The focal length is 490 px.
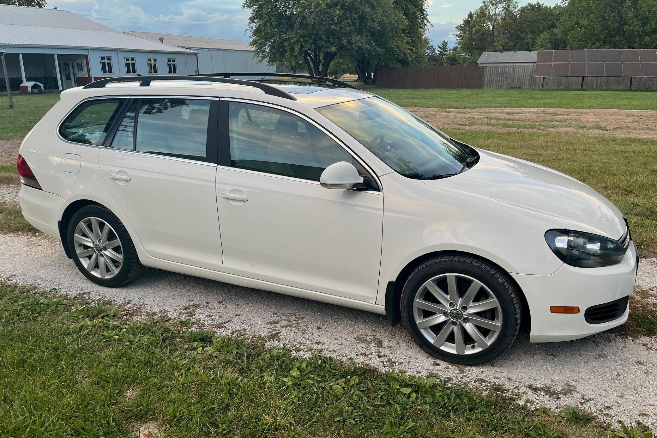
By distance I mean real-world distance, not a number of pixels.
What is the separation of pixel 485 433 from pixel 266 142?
2370mm

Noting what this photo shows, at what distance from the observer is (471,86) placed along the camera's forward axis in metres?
43.7

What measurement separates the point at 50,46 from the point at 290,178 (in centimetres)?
4272

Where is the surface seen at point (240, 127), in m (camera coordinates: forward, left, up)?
(3.72, 0.67, 0.69)

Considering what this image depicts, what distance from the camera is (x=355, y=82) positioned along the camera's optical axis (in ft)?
191

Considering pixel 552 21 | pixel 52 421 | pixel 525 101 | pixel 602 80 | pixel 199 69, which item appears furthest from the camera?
pixel 552 21

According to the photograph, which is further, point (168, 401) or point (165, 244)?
point (165, 244)

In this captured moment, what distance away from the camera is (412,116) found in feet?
15.1

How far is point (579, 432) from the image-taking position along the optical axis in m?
2.57

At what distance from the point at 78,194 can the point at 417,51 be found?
52.6m

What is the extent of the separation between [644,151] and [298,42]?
3726 cm

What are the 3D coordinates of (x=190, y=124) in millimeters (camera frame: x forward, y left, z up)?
(3896, 1093, 743)

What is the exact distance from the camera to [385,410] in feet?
9.00

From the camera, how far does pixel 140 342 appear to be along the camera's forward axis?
345 cm

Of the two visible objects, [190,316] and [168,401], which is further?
[190,316]

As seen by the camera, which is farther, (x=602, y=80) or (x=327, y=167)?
(x=602, y=80)

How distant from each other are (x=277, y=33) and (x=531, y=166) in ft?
143

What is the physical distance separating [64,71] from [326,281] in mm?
48002

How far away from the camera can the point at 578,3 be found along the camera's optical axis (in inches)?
2307

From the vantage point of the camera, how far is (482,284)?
302cm

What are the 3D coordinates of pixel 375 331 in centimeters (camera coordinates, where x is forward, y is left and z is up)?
(369, -35, -84)

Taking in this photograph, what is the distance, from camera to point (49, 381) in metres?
2.98

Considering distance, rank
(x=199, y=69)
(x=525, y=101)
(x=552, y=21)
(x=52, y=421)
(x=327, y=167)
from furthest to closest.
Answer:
(x=552, y=21) → (x=199, y=69) → (x=525, y=101) → (x=327, y=167) → (x=52, y=421)
